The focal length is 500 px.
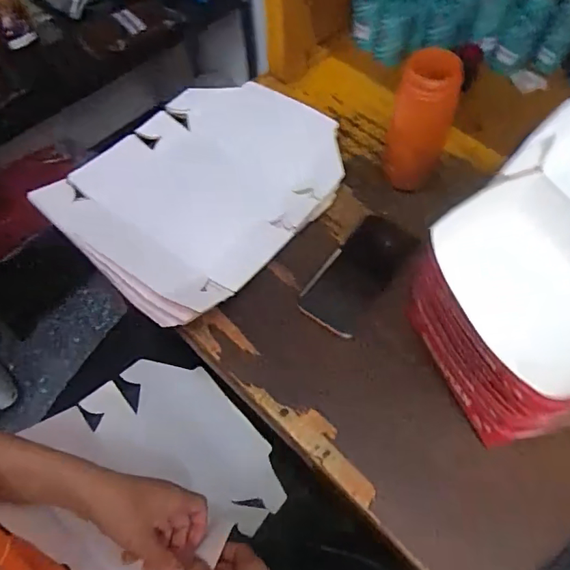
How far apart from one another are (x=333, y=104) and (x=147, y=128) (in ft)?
0.925

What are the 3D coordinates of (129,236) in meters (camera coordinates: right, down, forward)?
(-0.198, -0.062, 0.633)

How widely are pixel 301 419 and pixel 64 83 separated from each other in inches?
45.98

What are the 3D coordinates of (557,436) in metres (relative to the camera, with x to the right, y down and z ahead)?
(0.280, 0.156, 0.511)

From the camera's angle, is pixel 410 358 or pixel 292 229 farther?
pixel 292 229

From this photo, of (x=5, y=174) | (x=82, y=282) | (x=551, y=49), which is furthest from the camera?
(x=82, y=282)

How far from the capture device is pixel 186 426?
2.352 feet

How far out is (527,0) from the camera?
0.726 m

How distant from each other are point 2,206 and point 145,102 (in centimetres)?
48.8

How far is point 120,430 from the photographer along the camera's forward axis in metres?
0.664

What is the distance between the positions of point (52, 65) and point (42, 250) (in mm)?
502

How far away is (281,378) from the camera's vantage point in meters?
0.581

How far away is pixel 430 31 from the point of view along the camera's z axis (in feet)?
2.599

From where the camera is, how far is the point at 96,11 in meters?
1.302

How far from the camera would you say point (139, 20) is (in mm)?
1254

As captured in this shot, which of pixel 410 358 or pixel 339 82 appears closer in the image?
pixel 410 358

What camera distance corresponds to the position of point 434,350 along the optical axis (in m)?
0.509

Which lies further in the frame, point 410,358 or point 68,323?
point 68,323

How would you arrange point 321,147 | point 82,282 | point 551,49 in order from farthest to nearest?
1. point 82,282
2. point 551,49
3. point 321,147

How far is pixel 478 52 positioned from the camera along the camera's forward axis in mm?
791

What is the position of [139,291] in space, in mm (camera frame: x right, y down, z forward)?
(-166, 7, 565)

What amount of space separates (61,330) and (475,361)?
1.324 meters

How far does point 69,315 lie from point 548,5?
1364 millimetres
